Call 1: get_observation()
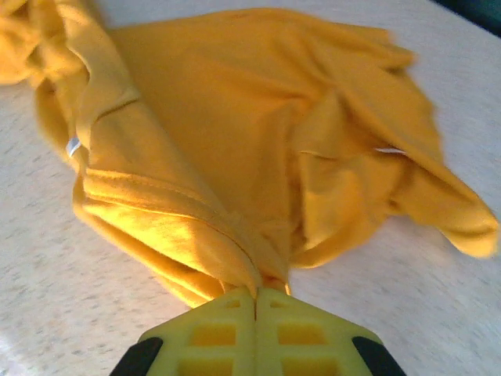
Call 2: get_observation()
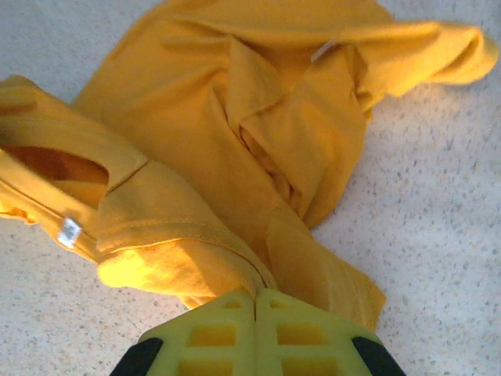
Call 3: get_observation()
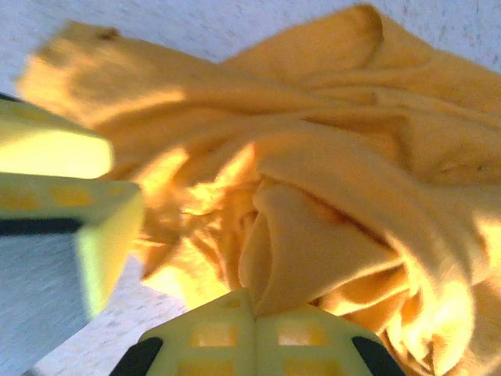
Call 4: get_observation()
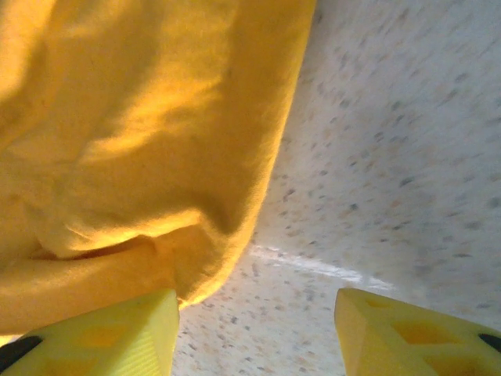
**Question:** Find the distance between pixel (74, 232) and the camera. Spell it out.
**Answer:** Fourteen centimetres

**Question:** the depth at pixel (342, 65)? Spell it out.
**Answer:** Eleven centimetres

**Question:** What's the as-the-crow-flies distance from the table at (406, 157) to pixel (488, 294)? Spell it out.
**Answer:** Six centimetres

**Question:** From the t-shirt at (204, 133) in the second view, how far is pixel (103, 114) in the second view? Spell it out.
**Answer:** Twelve centimetres

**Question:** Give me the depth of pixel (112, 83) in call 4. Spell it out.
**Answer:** Thirteen centimetres

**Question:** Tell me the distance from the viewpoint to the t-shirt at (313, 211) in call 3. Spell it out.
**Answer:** Twelve centimetres

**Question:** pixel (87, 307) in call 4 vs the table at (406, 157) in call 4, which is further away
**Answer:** Pixel (87, 307) in call 4

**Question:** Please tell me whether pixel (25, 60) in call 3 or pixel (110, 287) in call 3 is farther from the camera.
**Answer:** Pixel (25, 60) in call 3

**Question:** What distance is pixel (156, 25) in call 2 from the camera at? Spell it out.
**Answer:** Thirty-three centimetres

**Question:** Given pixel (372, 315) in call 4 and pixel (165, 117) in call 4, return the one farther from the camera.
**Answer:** Pixel (165, 117) in call 4

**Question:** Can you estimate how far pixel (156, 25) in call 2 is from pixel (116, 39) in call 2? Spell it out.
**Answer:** Eight centimetres

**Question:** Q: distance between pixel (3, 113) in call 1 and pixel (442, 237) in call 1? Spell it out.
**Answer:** Forty-five centimetres

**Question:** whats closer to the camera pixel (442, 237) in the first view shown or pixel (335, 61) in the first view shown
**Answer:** Pixel (442, 237) in the first view shown

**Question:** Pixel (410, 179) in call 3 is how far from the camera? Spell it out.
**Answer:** Thirteen centimetres

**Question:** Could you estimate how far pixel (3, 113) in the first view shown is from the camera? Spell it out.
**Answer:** Thirty centimetres

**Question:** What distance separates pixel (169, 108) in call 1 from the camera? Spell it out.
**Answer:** Thirty-one centimetres

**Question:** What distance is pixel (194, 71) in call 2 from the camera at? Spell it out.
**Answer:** Thirty centimetres

